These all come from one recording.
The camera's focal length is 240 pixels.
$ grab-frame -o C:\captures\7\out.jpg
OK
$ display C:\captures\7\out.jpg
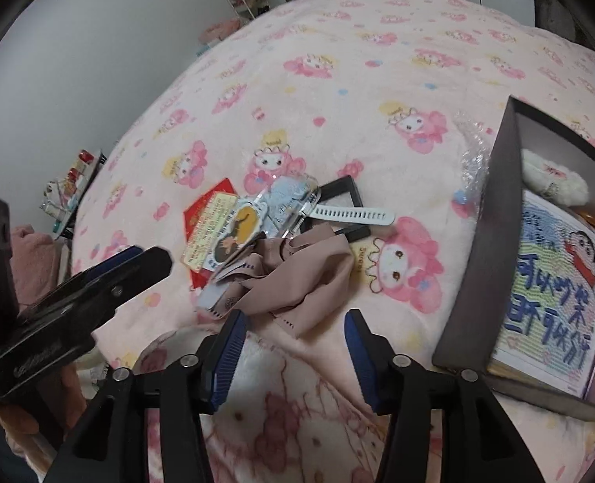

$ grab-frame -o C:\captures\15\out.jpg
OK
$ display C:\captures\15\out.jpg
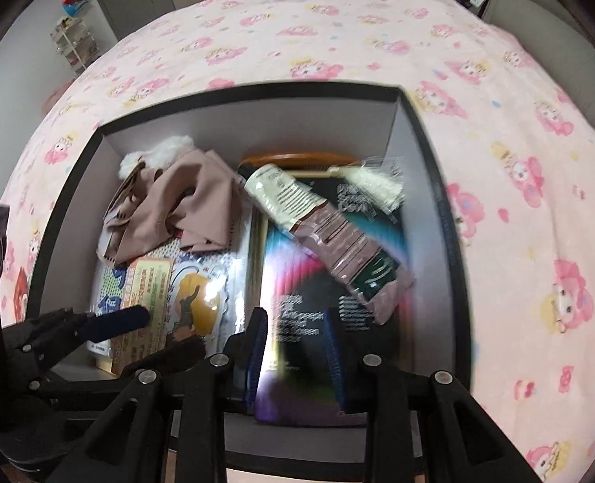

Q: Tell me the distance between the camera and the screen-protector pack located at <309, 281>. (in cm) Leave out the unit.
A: 15.4
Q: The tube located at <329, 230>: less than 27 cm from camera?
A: yes
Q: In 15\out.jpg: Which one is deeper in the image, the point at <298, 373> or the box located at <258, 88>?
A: box located at <258, 88>
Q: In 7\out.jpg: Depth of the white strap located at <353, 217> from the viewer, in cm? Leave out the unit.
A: 21.7
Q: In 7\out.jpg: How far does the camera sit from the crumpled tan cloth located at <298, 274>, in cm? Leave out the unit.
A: 18.5
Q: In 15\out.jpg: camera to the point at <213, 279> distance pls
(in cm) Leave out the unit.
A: 16.1
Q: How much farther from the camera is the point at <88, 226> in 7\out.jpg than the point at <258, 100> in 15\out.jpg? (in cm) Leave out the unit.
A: 23.3
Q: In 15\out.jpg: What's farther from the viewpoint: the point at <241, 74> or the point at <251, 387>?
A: point at <241, 74>
